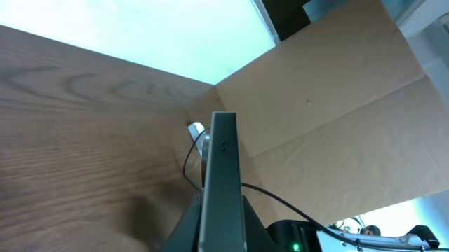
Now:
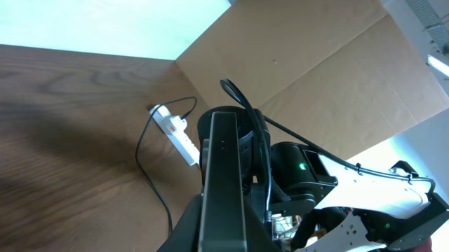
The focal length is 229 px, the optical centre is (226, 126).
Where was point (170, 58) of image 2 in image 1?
[211, 82]
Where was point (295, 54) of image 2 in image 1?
[329, 99]
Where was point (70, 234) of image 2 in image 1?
[112, 218]
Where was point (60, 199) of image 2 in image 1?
[109, 186]
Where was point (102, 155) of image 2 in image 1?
[145, 156]
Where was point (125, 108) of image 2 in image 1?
[169, 119]
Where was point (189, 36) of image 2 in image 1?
[232, 66]
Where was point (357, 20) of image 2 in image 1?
[395, 77]
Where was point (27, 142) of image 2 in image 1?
[95, 132]
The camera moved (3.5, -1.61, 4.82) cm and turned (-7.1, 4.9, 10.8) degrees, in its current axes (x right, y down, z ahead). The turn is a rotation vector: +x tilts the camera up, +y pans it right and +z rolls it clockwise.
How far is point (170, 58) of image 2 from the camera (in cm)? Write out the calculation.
Same point in image 1: (211, 82)
Lens distortion: small
Without the rotation = (211, 82) rotated by (7.1, -4.9, -10.8) degrees = (179, 57)
Disparity in x = 179 − 170 = 9 px, too small to triangulate
Depth ≈ 102.7 cm
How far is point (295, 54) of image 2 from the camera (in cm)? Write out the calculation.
Same point in image 1: (329, 99)
Lens distortion: small
Without the rotation = (329, 99) rotated by (7.1, -4.9, -10.8) degrees = (299, 54)
Disparity in x = 299 − 295 = 4 px, too small to triangulate
Depth ≈ 92.7 cm
